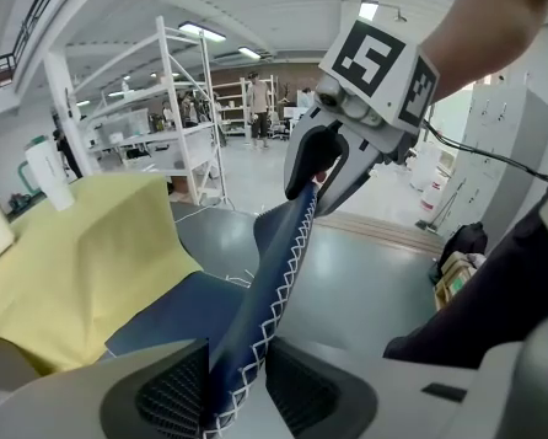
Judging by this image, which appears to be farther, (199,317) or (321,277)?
(321,277)

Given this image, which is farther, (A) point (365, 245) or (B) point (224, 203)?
(B) point (224, 203)

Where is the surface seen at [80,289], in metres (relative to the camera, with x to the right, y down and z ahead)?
(-0.437, 0.150, 0.262)

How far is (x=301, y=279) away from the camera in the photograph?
1.19 metres

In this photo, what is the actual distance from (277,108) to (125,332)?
681.7cm

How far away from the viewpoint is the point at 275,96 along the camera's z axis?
585.8cm

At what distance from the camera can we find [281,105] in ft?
18.92

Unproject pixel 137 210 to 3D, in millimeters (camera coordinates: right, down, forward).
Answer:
(-377, -35, 431)

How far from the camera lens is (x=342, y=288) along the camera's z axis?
3.825 ft

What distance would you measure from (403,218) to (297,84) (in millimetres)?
5258

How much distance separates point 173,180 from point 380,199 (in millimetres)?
2968

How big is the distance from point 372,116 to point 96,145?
10.133 ft

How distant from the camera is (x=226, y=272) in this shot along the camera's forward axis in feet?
3.71

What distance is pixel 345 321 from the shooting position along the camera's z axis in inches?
38.24

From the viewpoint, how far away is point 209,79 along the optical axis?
1.63 m

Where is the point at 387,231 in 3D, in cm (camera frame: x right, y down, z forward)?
(116.5, 9.9, 182.9)

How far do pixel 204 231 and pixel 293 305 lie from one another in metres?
0.93

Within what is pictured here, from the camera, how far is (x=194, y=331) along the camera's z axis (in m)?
0.41

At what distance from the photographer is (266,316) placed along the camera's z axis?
4.31 inches

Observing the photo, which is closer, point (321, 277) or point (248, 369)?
point (248, 369)

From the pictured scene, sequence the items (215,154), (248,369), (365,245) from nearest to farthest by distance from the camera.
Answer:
(248,369), (365,245), (215,154)

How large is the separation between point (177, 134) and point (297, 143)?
1.63 metres

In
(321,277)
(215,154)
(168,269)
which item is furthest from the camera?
(215,154)
